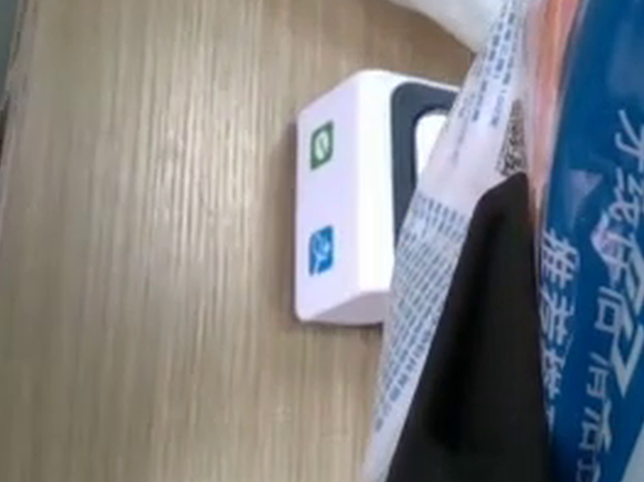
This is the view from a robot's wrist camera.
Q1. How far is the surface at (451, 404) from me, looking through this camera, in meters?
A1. 0.082

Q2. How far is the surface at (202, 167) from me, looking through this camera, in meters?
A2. 0.334

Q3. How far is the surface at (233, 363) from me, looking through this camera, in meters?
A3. 0.314

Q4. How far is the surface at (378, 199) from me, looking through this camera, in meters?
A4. 0.300

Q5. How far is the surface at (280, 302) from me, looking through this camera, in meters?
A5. 0.330

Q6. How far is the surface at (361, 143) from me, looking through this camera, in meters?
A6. 0.311

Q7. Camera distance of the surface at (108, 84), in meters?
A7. 0.327

